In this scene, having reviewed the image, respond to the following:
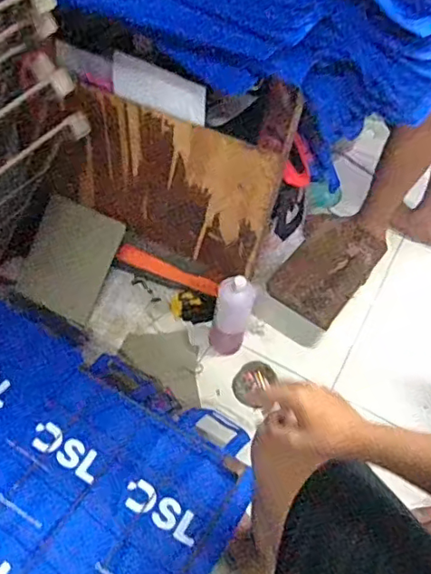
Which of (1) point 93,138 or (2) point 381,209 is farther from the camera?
(2) point 381,209

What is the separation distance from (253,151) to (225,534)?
2.202 ft

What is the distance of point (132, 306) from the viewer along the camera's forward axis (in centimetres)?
137.6

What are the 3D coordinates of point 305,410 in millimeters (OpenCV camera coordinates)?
(94, 131, 578)

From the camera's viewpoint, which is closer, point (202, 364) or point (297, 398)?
point (297, 398)

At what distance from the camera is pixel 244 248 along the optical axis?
1.169 m

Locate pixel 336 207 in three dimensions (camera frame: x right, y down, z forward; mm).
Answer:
(350, -231, 1641)

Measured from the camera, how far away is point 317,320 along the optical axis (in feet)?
4.685

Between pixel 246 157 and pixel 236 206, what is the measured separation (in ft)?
0.414

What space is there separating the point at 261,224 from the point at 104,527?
0.638 metres

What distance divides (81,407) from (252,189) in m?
0.531

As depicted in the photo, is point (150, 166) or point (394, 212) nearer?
point (150, 166)

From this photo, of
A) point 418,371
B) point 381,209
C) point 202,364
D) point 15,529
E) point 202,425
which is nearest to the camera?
point 15,529

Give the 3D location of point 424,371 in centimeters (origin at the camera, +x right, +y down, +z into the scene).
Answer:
(53.9, 22.1, 145.3)

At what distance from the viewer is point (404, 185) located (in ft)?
5.054

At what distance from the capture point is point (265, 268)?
1391 millimetres

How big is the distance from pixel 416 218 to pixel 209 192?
768 millimetres

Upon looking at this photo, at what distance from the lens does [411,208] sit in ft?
5.218

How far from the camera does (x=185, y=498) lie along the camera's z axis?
942 mm

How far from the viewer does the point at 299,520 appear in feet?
1.918

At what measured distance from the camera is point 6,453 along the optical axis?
0.948 metres

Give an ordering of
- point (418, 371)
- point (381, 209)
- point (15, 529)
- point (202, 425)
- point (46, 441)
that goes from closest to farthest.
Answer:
point (15, 529) → point (46, 441) → point (202, 425) → point (418, 371) → point (381, 209)

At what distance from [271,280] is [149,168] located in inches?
17.43
